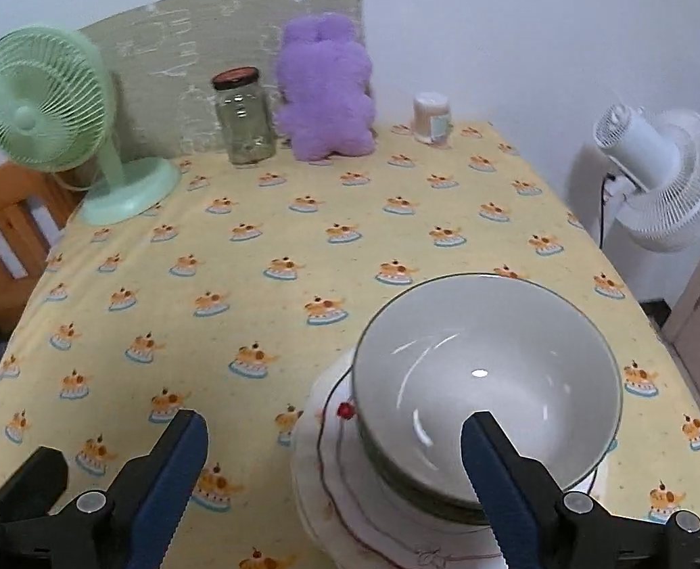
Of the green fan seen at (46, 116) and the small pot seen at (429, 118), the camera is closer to the green fan.
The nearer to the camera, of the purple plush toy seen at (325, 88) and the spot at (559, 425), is the spot at (559, 425).
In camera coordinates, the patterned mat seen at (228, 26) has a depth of 535 millimetres.
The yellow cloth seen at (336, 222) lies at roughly 481 millimetres from the camera.
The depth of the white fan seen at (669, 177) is 556 millimetres.
